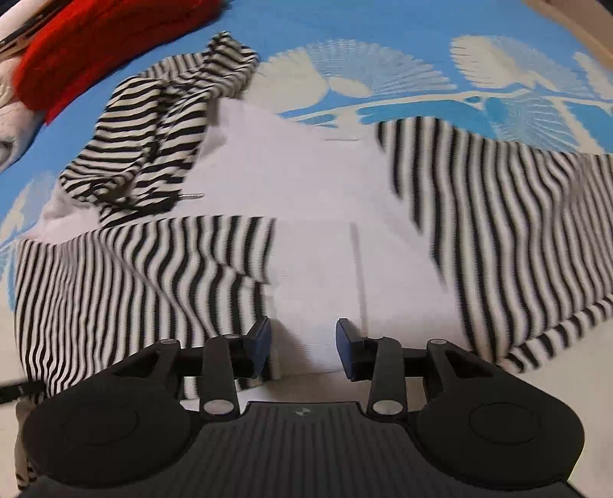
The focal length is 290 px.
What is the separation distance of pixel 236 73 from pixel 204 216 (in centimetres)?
20.2

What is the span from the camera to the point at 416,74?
270 millimetres

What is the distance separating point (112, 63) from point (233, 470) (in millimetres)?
804

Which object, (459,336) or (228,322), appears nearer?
(459,336)

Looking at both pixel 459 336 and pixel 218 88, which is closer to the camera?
pixel 459 336

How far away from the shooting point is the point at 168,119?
0.284m

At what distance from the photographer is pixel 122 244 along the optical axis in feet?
0.792

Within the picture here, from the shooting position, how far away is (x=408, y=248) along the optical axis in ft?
0.652

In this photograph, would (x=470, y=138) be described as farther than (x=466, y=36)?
No

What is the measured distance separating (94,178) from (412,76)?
385mm

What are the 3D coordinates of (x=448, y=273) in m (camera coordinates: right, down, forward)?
(0.102, 0.011, 0.185)

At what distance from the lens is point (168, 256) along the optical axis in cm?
22.7

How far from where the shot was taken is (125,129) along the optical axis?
0.297 metres

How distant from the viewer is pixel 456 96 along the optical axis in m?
0.247

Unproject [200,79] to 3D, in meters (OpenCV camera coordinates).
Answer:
(-0.140, -0.238, 0.311)

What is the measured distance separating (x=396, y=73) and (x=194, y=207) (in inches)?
10.64

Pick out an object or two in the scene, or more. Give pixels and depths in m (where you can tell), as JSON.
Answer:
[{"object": "red garment", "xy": [99, 49]}, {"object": "blue-and-cream patterned cloth", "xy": [383, 49], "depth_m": 0.298}]

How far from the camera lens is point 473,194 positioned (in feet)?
0.659
